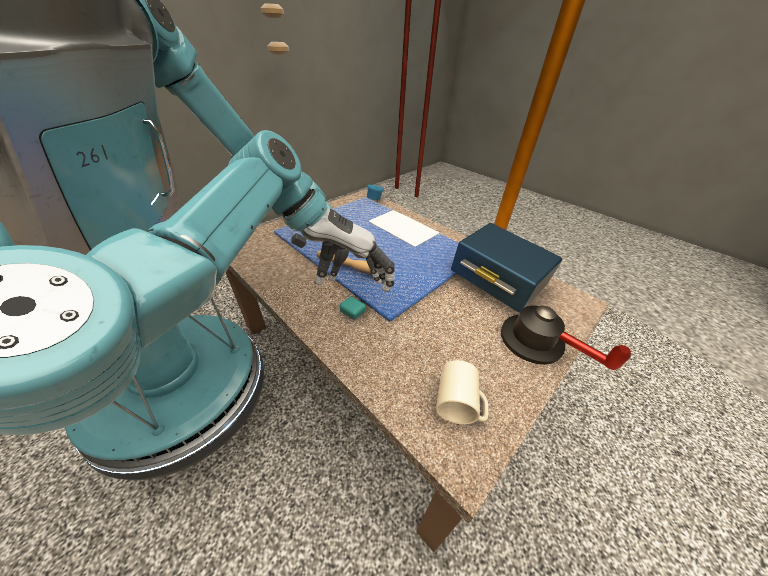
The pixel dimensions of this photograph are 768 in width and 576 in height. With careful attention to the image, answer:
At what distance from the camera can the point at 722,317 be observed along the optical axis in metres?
1.453

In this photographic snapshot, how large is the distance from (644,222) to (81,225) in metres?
2.853

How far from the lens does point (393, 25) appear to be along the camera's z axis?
6.449 ft

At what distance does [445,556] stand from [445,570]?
1.03 inches

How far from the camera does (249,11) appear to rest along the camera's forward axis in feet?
4.644

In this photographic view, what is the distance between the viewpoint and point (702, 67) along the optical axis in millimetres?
1629

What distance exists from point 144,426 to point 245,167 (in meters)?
0.742

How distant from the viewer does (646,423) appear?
3.404ft

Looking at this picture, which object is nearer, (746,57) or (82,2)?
(82,2)

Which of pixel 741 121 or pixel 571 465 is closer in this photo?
pixel 571 465

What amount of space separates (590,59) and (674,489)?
7.816 ft

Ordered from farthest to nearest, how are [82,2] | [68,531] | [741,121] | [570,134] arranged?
1. [570,134]
2. [741,121]
3. [68,531]
4. [82,2]

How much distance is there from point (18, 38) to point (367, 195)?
41.31 inches

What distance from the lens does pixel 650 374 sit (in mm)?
1191

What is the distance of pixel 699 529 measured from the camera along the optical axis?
2.678ft

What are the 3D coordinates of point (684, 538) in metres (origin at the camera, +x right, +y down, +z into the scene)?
(0.809, 0.675, 0.800)

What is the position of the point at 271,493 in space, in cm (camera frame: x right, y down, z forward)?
(-32.0, 58.5, 84.6)

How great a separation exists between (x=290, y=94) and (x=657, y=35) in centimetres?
212.3

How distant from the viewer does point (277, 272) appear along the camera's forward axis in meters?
0.918

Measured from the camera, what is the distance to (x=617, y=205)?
85.51 inches

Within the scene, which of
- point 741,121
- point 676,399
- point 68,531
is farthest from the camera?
point 741,121

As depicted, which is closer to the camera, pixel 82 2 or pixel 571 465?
pixel 82 2

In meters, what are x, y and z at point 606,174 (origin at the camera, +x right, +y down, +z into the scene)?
(1.600, -0.816, 2.138)
